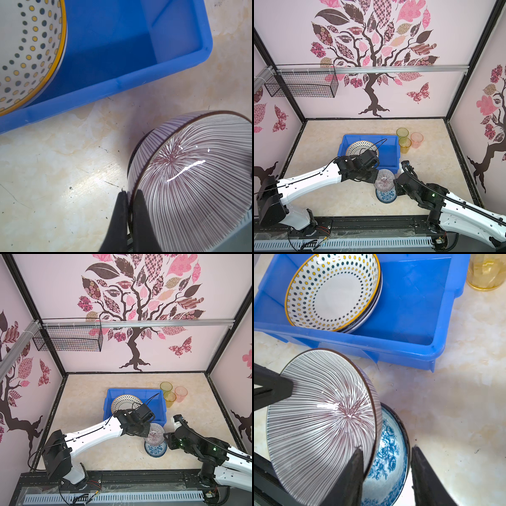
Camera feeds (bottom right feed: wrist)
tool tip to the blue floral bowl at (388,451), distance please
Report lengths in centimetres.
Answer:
My estimate: 11.0 cm.
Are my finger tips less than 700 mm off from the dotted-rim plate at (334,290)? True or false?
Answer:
True
